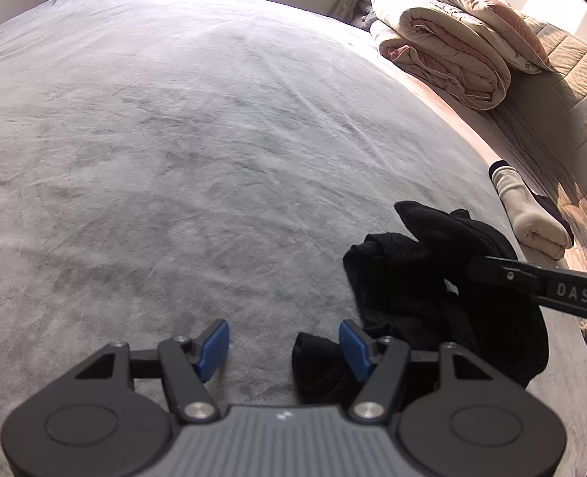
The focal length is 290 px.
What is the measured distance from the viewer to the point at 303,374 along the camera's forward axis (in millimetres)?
147

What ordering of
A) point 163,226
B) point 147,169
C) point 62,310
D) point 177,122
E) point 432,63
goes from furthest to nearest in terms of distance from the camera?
point 432,63, point 177,122, point 147,169, point 163,226, point 62,310

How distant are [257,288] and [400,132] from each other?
0.343 meters

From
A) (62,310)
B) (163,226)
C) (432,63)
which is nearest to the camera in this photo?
(62,310)

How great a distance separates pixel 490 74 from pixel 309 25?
2.037 ft

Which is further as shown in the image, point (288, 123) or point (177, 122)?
point (288, 123)

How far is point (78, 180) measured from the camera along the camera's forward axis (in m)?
0.173

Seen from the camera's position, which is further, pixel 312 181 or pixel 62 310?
pixel 312 181

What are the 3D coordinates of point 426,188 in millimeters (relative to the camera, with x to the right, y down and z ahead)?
(162, -63, 326)

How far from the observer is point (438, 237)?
0.602 ft

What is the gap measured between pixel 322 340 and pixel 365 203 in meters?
0.148

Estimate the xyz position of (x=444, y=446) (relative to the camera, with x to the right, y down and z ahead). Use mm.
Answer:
(32, 42, 42)

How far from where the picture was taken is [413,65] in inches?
29.19

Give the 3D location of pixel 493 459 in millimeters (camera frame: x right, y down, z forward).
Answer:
(41, 43, 35)

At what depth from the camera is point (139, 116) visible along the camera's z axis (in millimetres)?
235

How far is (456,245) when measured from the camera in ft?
0.594

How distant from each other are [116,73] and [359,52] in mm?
648

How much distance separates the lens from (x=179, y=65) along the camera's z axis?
0.319 m

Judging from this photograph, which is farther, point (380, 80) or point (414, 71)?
point (414, 71)

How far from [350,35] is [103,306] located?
1074 mm

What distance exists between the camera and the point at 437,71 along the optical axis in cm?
73.5

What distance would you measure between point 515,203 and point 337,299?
40.4cm

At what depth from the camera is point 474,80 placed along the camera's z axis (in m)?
0.738
